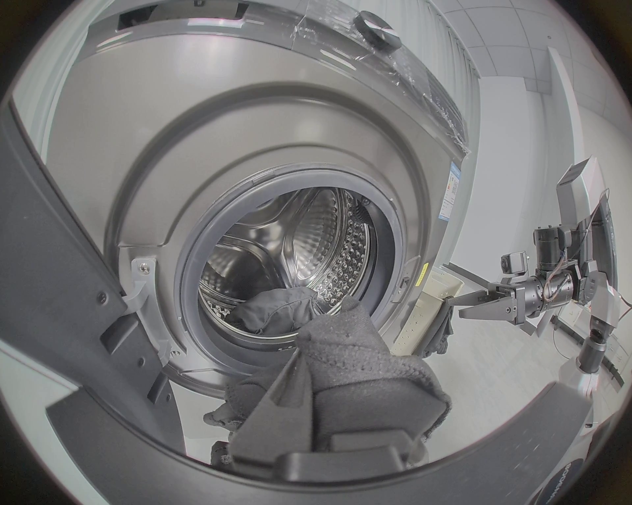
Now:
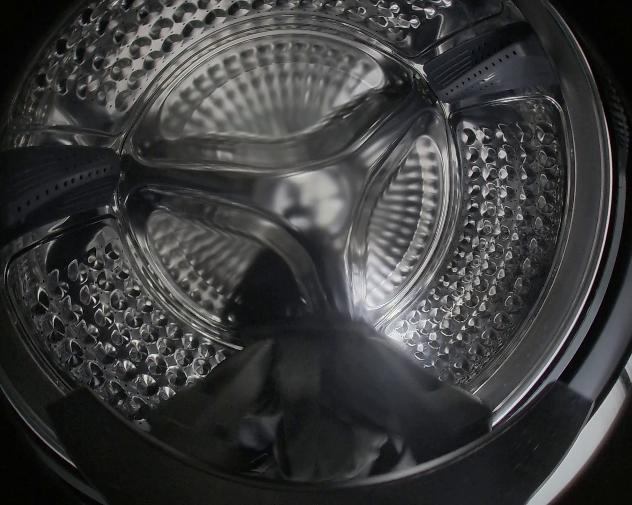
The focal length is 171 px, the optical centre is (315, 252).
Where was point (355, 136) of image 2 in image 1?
[282, 205]
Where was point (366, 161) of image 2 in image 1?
[287, 215]
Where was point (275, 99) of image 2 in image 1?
hidden
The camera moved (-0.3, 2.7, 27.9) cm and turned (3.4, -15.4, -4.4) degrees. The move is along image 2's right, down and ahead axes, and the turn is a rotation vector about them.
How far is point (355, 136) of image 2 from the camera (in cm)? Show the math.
Match in image 1: (282, 205)
Lens distortion: too large to triangulate
Depth ≈ 16.0 cm
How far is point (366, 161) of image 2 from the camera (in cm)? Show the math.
Match in image 1: (287, 215)
Lens distortion: too large to triangulate
Depth ≈ 16.6 cm
